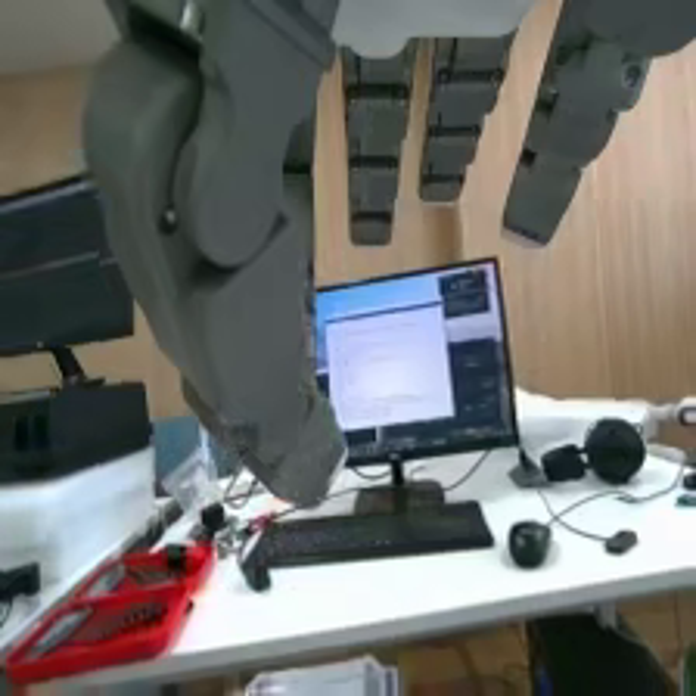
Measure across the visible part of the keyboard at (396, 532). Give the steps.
Physical span: about 43.0 cm
Endpoints: (258, 546), (487, 524)
Span in the image = sqrt((487 - 258)^2 + (546 - 524)^2) = 230 px
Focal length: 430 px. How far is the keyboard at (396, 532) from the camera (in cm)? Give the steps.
Distance from the camera = focal length * physical span / span in the image = 430 * 43.0 / 230 = 80.4 cm
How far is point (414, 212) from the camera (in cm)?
265.9
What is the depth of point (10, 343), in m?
1.075
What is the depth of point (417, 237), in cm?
265.9
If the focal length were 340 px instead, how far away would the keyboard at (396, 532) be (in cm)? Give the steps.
Distance from the camera = focal length * physical span / span in the image = 340 * 43.0 / 230 = 63.6 cm
